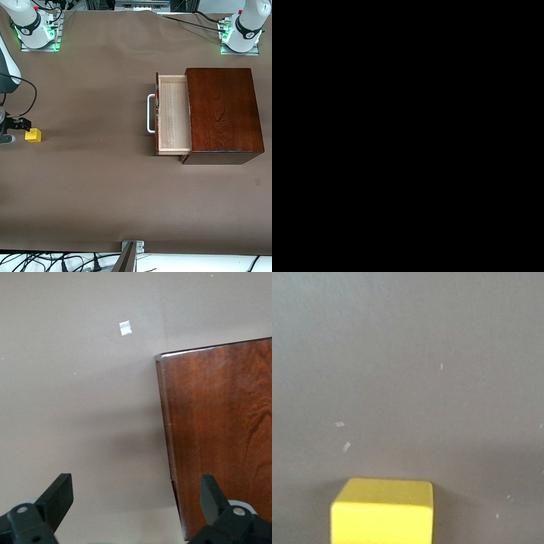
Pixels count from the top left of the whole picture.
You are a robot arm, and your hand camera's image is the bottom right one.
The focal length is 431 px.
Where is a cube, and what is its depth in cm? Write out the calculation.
Pixel: (383, 537)
Opposite edges: (330, 536), (432, 540)
Size in pixels = √((432 - 330)² + (540 - 536)²) = 102 px
Real size ≈ 4.7 cm
Depth = focal length × real size / size in pixels = 431 × 4.7 / 102 = 19.9 cm
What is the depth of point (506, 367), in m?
0.24
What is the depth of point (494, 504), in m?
0.25
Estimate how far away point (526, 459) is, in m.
0.25
